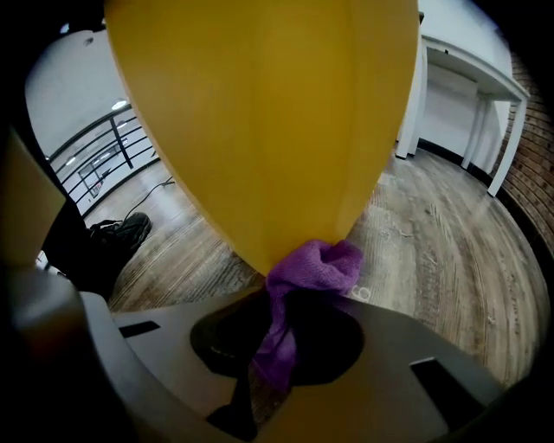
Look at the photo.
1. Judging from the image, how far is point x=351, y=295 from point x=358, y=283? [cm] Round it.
Between point x=351, y=295 and point x=358, y=283, the distance is 2 centimetres.
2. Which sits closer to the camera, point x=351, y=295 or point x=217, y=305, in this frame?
Of point x=217, y=305 and point x=351, y=295, the one nearer the lens is point x=217, y=305.
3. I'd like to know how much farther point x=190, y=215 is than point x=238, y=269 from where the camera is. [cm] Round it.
How much farther point x=190, y=215 is than point x=238, y=269 from the camera: 11 centimetres.
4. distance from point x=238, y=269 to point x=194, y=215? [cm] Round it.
A straight line from point x=238, y=269 to point x=194, y=215 would be 21 centimetres long.
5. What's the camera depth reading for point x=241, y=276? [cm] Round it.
The picture puts point x=241, y=276 at a depth of 17 centimetres.
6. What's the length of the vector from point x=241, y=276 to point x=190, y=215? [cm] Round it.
The estimated distance from point x=190, y=215 to point x=241, y=276 is 23 centimetres.
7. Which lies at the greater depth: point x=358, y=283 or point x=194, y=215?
Checking point x=358, y=283 against point x=194, y=215, the farther from the camera turns out to be point x=194, y=215.
